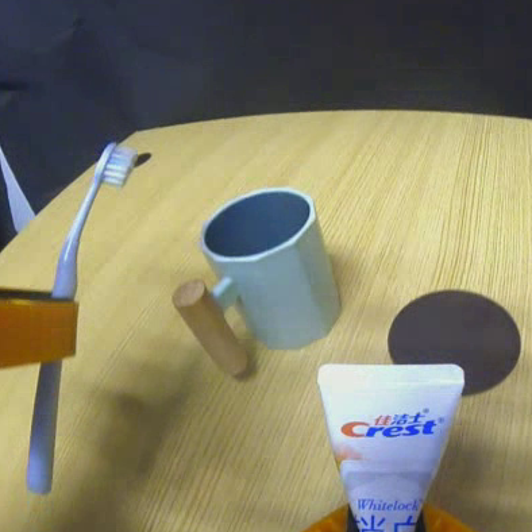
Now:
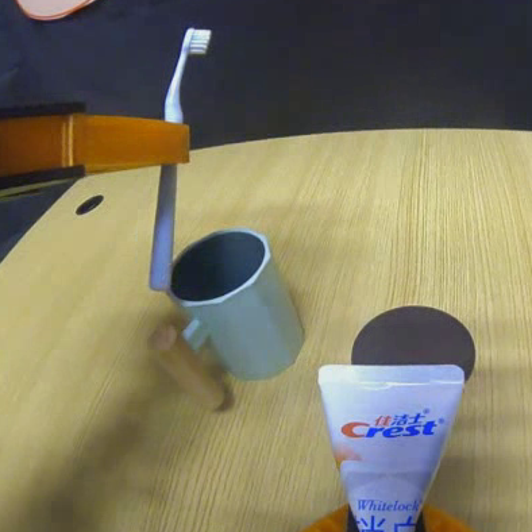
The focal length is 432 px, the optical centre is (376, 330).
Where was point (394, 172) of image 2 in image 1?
[452, 154]
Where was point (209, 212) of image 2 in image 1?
[258, 174]
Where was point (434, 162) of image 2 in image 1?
[494, 148]
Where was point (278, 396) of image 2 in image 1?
[304, 369]
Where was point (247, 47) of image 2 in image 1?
[312, 17]
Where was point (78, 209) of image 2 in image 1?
[126, 165]
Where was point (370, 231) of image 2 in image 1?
[423, 209]
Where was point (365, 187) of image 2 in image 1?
[421, 165]
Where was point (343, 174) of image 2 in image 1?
[400, 151]
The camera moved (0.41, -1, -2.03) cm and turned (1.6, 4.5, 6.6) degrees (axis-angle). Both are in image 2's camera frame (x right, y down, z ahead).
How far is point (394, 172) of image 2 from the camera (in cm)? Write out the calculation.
In image 1: (452, 154)
Lens distortion: too large to triangulate
Estimated depth ≈ 50.7 cm
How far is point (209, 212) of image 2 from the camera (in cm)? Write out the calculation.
In image 1: (258, 174)
Lens distortion: too large to triangulate
Estimated depth ≈ 51.1 cm
